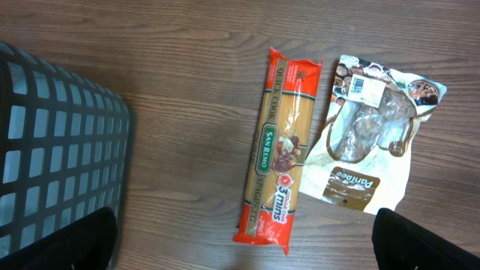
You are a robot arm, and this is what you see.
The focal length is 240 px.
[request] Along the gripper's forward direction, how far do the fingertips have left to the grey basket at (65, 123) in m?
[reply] Something like 0.156 m.
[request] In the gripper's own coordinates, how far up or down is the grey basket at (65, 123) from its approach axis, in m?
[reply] Move 0.025 m down.
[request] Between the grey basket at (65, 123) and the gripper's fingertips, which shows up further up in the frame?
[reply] The grey basket at (65, 123) is further up in the frame.
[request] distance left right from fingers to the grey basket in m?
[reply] It's 0.179 m to the left.
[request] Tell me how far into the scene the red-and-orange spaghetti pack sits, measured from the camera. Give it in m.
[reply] Somewhere near 0.371 m.
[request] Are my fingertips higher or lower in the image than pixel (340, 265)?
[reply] The fingertips are higher in the image.
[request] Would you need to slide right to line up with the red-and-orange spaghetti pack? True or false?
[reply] True.
